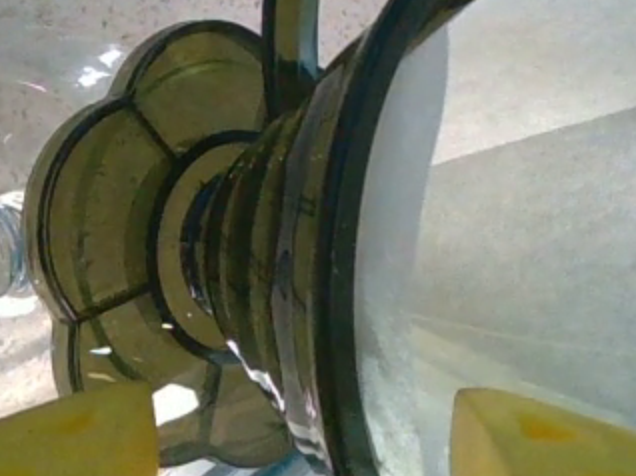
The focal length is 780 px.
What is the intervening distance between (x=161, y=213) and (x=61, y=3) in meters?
0.141

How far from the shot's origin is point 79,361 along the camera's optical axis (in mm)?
144

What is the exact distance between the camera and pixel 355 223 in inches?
3.24

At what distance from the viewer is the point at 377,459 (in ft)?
0.289

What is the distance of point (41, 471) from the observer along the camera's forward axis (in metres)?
0.071

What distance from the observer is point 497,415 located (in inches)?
3.29

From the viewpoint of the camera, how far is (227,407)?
0.523ft

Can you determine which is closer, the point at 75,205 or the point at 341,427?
the point at 341,427

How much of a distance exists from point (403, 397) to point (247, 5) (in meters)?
0.260

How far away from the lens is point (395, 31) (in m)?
0.088

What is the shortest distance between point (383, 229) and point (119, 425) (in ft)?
0.110

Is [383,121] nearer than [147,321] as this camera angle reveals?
Yes

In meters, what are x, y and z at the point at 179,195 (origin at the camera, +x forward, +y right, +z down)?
(0.154, -0.028, -0.009)

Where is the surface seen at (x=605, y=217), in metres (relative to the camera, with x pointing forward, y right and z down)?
(0.145, 0.053, -0.004)

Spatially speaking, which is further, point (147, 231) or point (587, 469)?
point (147, 231)

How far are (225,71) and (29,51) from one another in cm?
12.0

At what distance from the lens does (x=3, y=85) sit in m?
0.244
